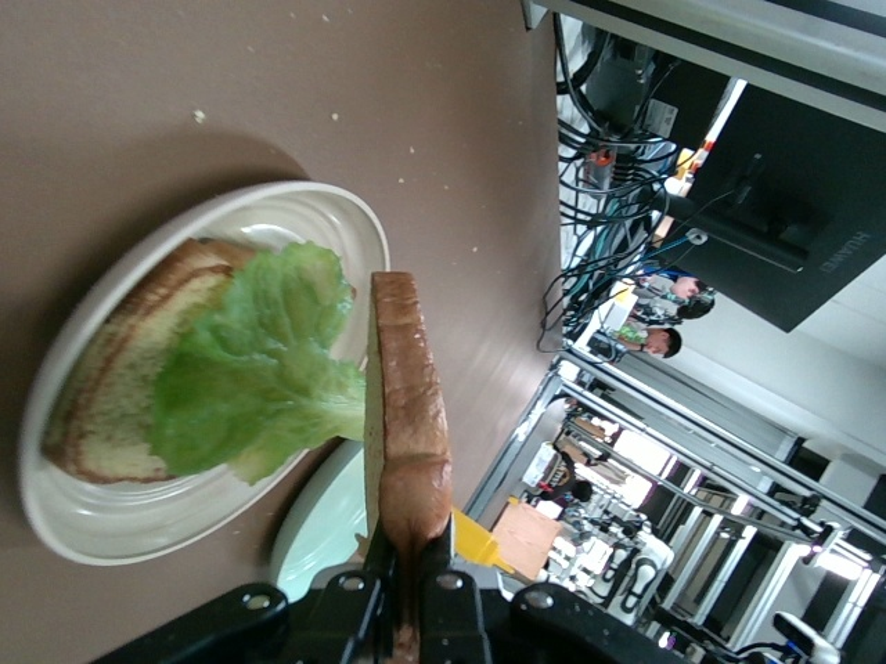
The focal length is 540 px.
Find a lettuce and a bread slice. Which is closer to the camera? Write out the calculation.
Lettuce: at (251, 388), depth ≈ 23.4 cm
Bread slice: at (97, 441), depth ≈ 19.4 cm
Comparison: 19.4 < 23.4
Closer: bread slice
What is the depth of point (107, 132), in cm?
16.6
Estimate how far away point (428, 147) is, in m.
0.34
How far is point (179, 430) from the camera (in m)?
0.22
